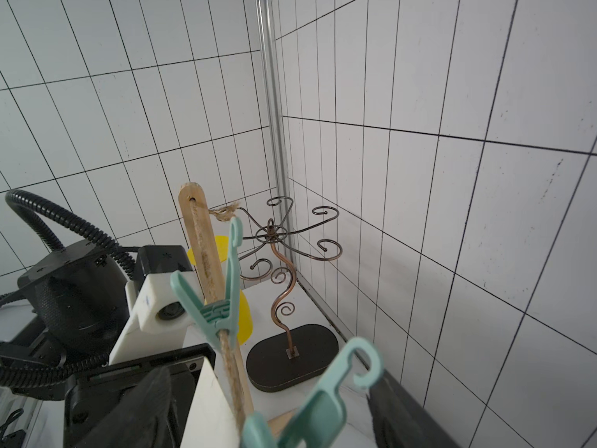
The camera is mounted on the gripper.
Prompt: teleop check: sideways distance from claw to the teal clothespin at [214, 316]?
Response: 0.029 m to the left

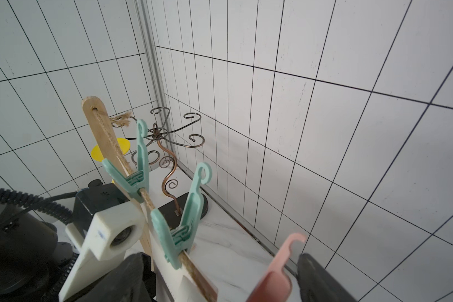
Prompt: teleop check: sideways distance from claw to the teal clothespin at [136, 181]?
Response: 0.077 m to the left

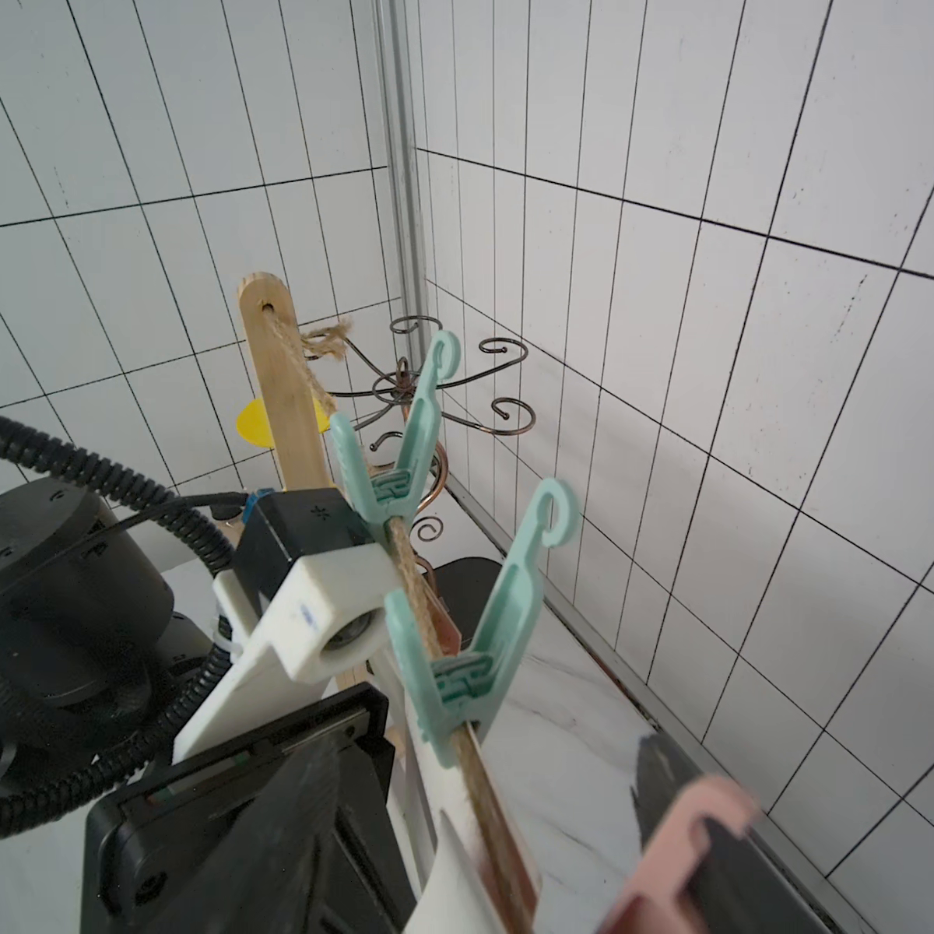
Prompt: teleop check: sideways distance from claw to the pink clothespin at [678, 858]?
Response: 0.027 m to the right

